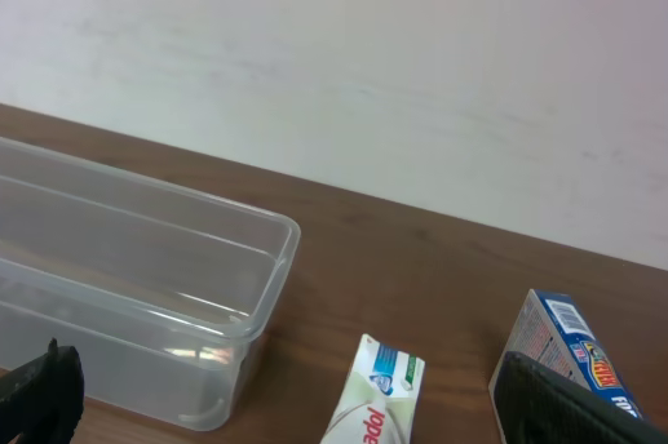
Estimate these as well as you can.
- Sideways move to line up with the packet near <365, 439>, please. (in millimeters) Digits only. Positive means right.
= 44
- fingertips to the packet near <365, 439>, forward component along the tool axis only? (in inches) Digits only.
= 3.9
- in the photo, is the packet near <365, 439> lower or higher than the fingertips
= lower
